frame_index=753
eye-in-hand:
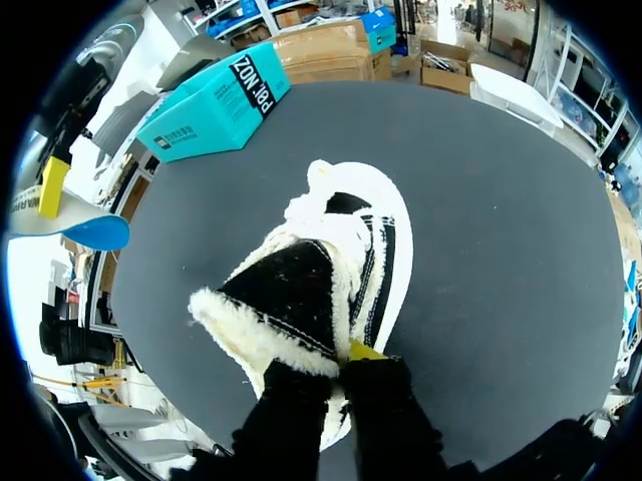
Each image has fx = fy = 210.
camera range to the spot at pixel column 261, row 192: 27.5 cm.
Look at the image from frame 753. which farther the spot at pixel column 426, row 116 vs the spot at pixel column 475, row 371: The spot at pixel column 426, row 116.
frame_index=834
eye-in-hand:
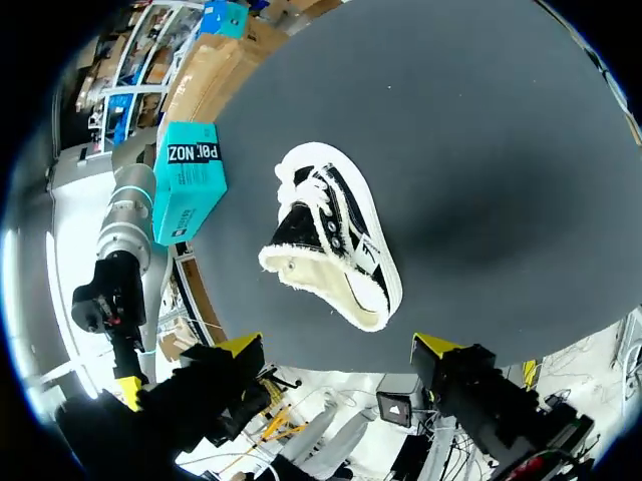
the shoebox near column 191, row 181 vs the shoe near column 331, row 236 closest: The shoe.
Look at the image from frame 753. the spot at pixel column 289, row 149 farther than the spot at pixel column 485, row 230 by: 9.9 cm.
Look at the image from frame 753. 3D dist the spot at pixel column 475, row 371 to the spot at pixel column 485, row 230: 15.4 cm.
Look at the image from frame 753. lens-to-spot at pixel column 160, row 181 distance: 39.0 cm.
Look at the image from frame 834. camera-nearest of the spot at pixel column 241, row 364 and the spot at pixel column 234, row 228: The spot at pixel column 241, row 364.
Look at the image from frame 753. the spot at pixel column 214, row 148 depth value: 32.8 cm.
